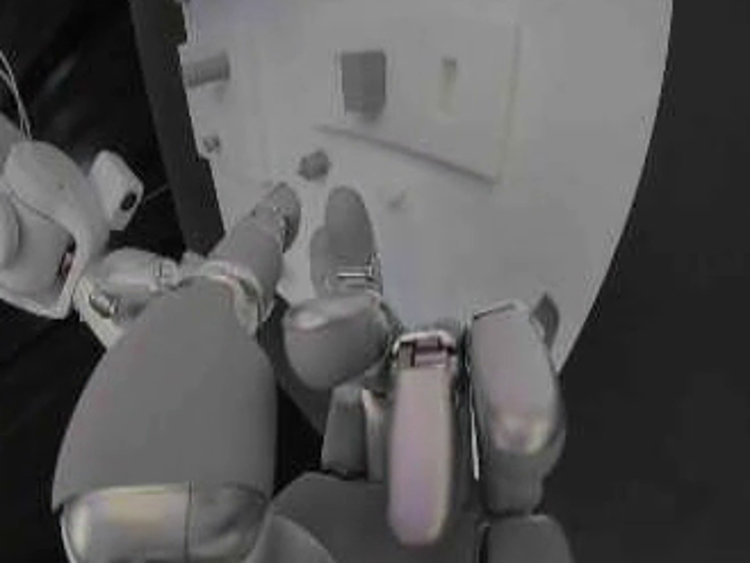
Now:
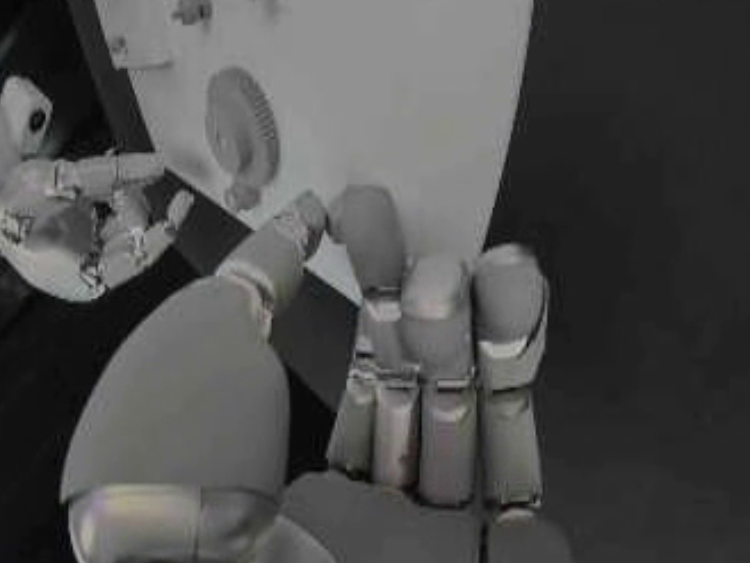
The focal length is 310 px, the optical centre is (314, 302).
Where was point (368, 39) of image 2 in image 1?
[478, 270]
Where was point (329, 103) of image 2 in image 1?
[434, 297]
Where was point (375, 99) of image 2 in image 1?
[474, 310]
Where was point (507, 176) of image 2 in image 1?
[559, 384]
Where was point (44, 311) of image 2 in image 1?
[76, 338]
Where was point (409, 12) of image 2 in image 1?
[515, 267]
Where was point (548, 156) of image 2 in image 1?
[590, 379]
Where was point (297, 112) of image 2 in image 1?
[402, 290]
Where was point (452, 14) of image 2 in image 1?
[546, 281]
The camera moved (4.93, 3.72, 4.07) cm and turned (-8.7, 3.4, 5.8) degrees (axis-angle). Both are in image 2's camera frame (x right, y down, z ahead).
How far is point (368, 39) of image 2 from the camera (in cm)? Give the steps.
In image 1: (478, 270)
Lens distortion: too large to triangulate
Depth by eye ≈ 9.8 cm
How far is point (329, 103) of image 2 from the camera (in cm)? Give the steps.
In image 1: (434, 297)
Lens distortion: too large to triangulate
Depth by eye ≈ 12.8 cm
